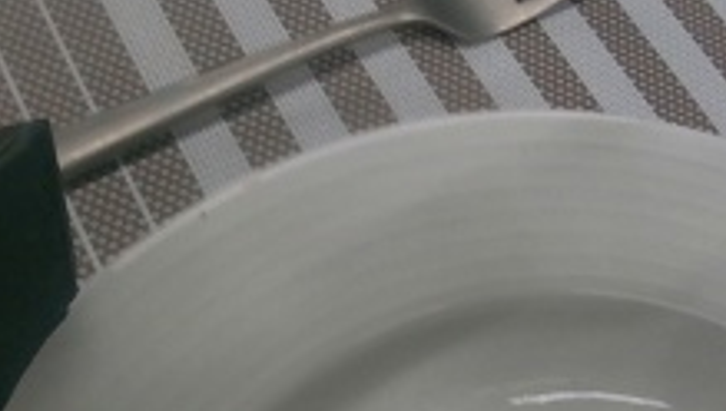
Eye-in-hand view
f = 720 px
1. which of the fork located at x=399, y=8 and the surface at x=170, y=276 does the camera see from farther away
the fork located at x=399, y=8
2. For the log: distance between the plate located at x=465, y=379 and the surface at x=233, y=147, in m?
0.070 meters
3. Estimate the camera's range to the plate located at x=465, y=379. Report lengths in m.
0.121 meters
4. how much behind the surface at x=61, y=409 is the surface at x=233, y=147
Report lengths in m.
0.055 meters
5. The surface at x=542, y=270 vs the surface at x=525, y=71, which is nearer the lens?
the surface at x=542, y=270
6. please estimate depth for the surface at x=492, y=217
Report lengths in m.
0.119 meters
7. Checking: how far is the surface at x=309, y=283 from my camera right now, in m?
0.112 meters
